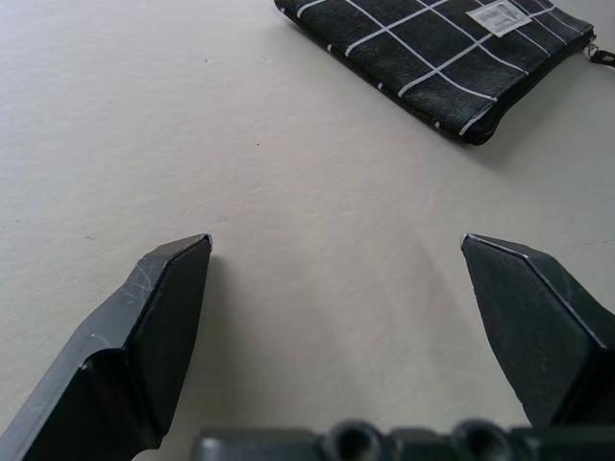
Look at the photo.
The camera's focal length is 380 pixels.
Question: How much further away from here is the point at (479, 171) than the point at (353, 292), in cm? Leave out the unit.
Answer: 4.6

Question: How much further away from here is the point at (488, 112) than the point at (27, 320), in cm? Leave out the unit.
Answer: 7.4

Question: How much further away from here is the point at (194, 78) than the point at (217, 264), in cm? Leave out the unit.
Answer: 4.0

Question: Range to the point at (278, 256), in cm? Leave out the unit.
Answer: 11.4

Question: Between the point at (217, 264) and the point at (278, 256), what's the distance, in cm? Leave out the unit.
Answer: 1.8

Question: distance the point at (488, 112) and the point at (479, 171)
(Unit: cm) Leave out the unit.
Answer: 2.6

